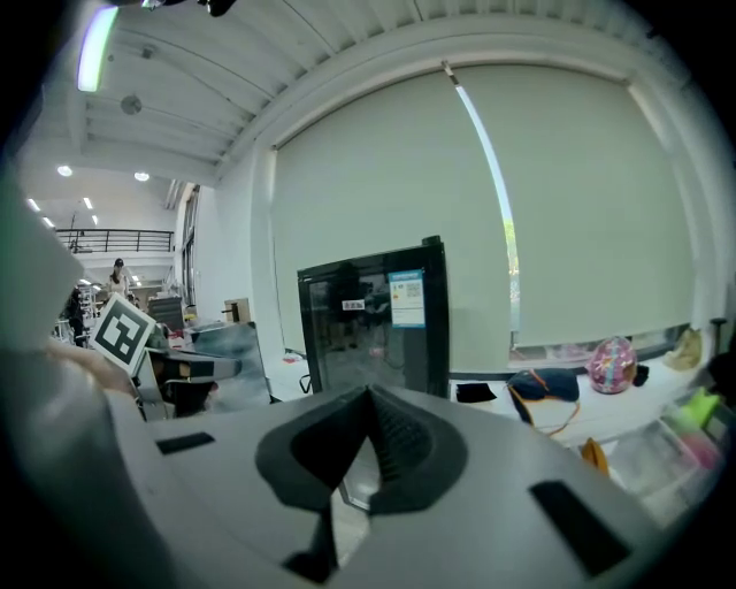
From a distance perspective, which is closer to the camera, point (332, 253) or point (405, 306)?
point (405, 306)

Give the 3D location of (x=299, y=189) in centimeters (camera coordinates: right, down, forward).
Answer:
(-58.1, -89.5, 125.3)

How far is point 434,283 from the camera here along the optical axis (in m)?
0.303

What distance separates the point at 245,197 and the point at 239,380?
1618mm

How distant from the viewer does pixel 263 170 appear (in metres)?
1.323

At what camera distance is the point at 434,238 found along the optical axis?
1.000ft

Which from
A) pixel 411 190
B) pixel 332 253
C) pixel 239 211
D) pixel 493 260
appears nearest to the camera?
pixel 493 260

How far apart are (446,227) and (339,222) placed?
26.75 inches

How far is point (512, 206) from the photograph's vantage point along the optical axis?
66.0 cm

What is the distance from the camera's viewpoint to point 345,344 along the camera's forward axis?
406mm

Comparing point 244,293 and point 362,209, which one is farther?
point 244,293

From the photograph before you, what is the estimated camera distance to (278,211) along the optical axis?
4.549 ft

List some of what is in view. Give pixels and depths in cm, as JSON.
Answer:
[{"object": "fridge", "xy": [373, 329], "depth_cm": 36.8}]

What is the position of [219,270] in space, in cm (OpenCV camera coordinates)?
(-175.8, -30.0, 164.4)

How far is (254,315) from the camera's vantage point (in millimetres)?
1291

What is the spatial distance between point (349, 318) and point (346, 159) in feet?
3.988

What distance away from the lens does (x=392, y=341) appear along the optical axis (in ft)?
1.144

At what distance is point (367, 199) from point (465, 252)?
2.166ft
